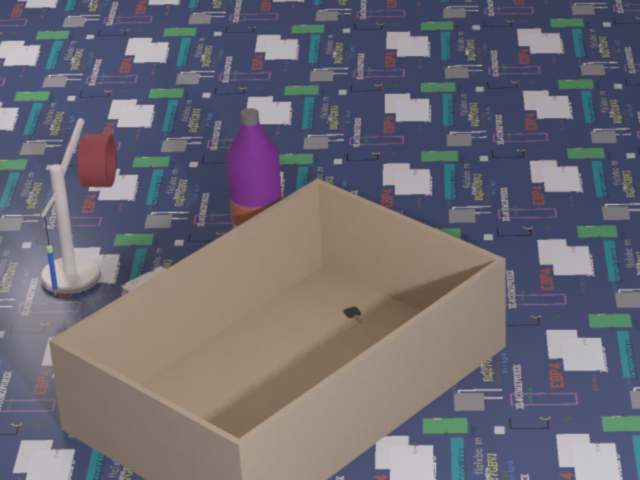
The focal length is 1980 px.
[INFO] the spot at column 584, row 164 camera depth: 3.67 metres
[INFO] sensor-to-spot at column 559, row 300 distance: 3.30 metres
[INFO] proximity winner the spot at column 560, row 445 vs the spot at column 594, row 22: The spot at column 560, row 445
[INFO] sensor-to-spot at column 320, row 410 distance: 2.86 metres
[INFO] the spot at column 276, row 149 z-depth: 3.28 metres
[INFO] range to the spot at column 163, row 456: 2.89 metres
